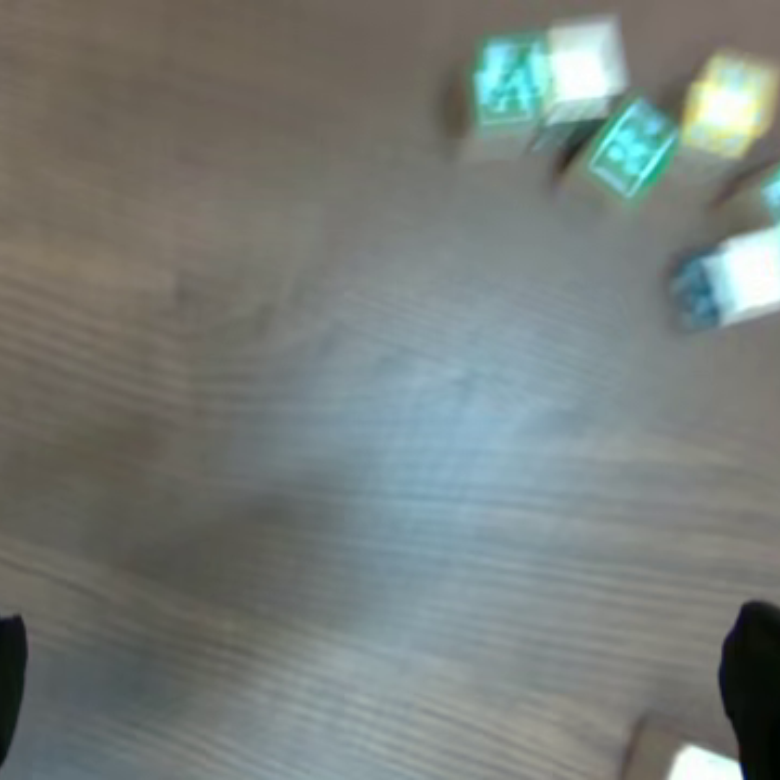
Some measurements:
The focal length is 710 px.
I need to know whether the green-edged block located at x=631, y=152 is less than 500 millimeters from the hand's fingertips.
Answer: yes
